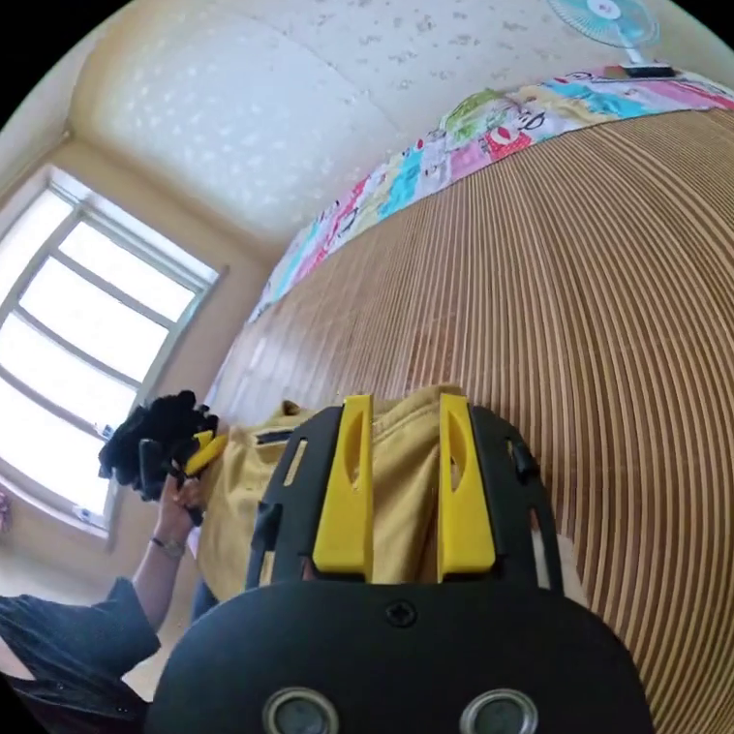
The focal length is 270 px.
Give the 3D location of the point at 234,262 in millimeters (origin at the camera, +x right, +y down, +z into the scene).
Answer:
(-957, -764, 1790)

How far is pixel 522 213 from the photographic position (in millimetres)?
299

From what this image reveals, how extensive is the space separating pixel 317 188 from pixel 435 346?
1542 mm

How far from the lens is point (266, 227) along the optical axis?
1687mm

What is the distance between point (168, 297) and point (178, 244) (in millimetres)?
371

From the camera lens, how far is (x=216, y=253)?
1710mm

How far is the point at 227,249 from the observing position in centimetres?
175.4

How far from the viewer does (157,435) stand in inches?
25.51

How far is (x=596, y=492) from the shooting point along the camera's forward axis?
0.366 feet

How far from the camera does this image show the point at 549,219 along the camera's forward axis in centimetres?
25.8

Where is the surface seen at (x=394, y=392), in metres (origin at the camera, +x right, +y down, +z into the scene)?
(0.029, 0.027, 0.288)

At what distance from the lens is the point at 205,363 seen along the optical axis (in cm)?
159.4

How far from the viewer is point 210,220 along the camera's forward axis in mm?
1656

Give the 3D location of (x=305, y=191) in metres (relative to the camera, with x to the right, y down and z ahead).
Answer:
(-0.377, -1.032, 1.414)
